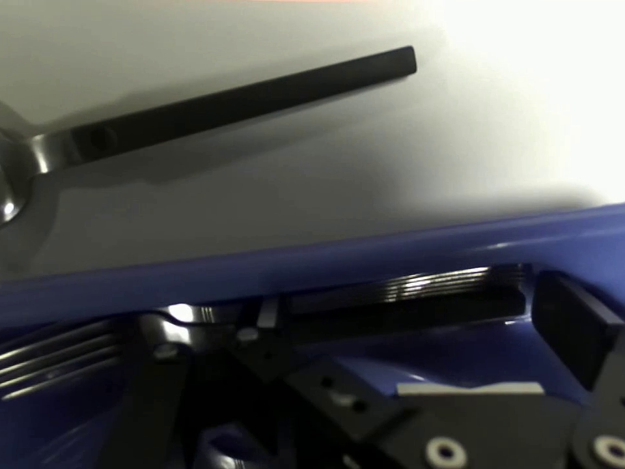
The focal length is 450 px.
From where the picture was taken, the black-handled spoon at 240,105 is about 14.9 cm away.
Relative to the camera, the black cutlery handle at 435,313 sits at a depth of 16.6 cm.
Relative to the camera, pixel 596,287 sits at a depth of 13.7 cm.
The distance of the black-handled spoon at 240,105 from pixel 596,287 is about 12.8 cm.
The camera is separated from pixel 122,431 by 8.3 cm.
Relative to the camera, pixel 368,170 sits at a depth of 16.3 cm.
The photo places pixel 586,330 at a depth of 12.5 cm.
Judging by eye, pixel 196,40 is 14.7 cm from the camera.
